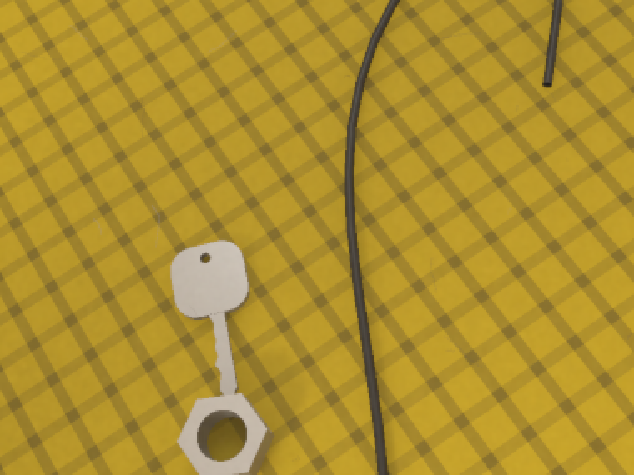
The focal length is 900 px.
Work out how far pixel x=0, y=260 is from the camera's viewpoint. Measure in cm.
34

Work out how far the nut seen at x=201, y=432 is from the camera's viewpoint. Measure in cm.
29

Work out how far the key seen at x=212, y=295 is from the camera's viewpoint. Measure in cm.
32

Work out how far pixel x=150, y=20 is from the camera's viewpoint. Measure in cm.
37

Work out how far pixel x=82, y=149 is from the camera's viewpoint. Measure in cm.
35

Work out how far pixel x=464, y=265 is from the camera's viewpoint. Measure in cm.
31

